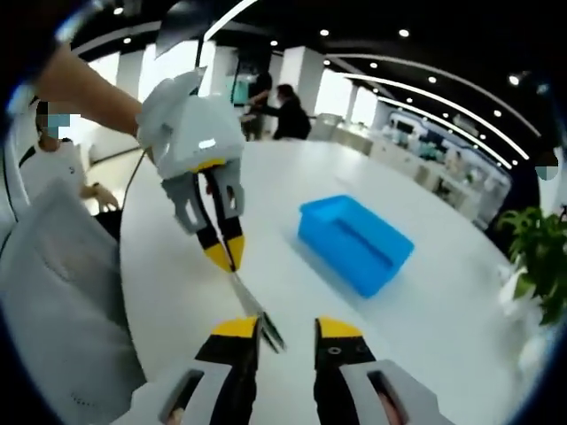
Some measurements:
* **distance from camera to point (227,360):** 0.054 metres
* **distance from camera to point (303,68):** 2.690 metres
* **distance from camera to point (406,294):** 0.240 metres
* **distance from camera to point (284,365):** 0.150 metres
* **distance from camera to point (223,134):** 0.119 metres
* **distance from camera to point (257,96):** 1.948 metres
